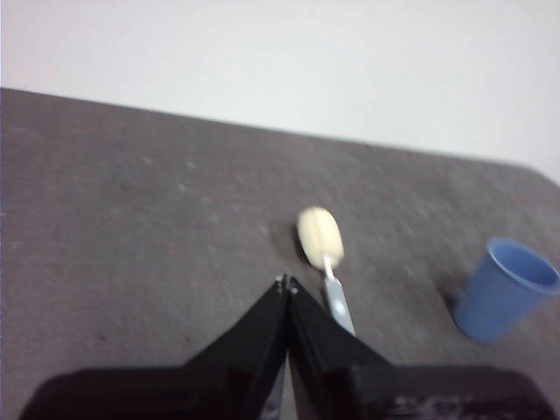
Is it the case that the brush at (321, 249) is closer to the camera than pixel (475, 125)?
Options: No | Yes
Yes

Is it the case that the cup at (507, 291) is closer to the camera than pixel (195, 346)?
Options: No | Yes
No

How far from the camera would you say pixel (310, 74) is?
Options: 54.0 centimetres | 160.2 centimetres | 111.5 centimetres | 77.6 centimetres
77.6 centimetres

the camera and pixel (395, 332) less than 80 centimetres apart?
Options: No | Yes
Yes

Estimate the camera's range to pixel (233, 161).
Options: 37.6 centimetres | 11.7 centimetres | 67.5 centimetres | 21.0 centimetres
67.5 centimetres

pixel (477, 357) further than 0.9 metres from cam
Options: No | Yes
No

